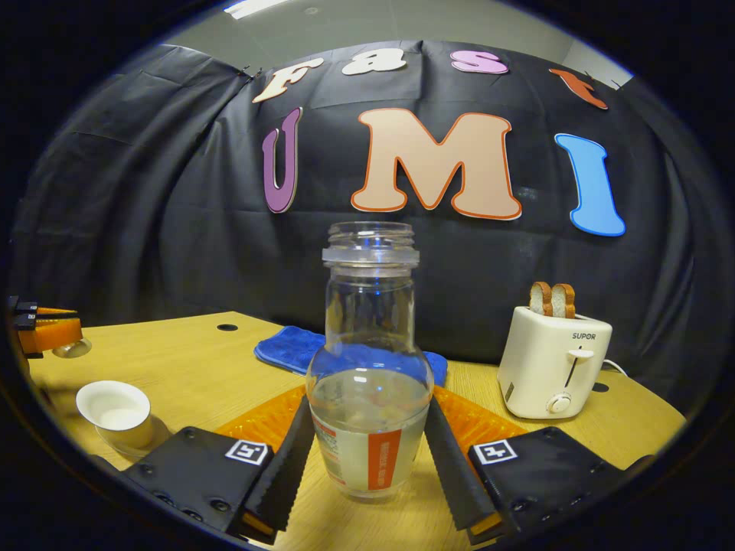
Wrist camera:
[request] Estimate the extra distance from the camera to the spot at column 274, row 288 compared with the spot at column 299, row 409. Round it.
[reply] 56 cm.
[request] Which object lies further away from the lens, the spot at column 403, row 216 or the table near column 189, row 366?
[reply] The spot at column 403, row 216.
[request] Roughly how far is the spot at column 299, row 409 from the spot at column 274, row 288 in the actual scene? Round it.
[reply] 61 cm.
